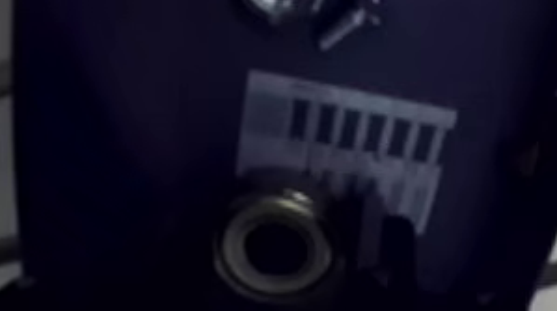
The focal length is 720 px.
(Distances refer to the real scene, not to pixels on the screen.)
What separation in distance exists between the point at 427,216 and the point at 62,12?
10.3 centimetres

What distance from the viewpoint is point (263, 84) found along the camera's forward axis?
0.169 metres

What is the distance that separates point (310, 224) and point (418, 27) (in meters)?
0.054

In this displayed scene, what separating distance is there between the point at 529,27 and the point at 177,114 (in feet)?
0.284

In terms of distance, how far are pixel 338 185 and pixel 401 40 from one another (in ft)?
0.134

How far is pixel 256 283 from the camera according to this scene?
0.181 metres

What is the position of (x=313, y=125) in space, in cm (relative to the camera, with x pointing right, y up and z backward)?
(0.9, 0.7, -17.1)

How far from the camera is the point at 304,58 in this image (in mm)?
164

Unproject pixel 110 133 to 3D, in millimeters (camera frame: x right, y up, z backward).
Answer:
(-43, 6, -180)

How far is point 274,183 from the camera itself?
17.7cm

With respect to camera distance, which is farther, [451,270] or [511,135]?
[451,270]

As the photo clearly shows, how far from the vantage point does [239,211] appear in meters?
0.175

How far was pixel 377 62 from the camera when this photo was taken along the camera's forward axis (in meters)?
0.162

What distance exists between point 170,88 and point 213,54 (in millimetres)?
14

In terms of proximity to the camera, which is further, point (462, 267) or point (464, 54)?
point (462, 267)

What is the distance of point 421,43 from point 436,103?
15mm

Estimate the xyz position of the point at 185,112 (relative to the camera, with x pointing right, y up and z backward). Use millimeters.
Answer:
(-23, 10, -175)

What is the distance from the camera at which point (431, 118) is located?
0.167 metres

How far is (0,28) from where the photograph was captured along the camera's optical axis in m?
0.179

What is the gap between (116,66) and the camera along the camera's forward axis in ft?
0.563
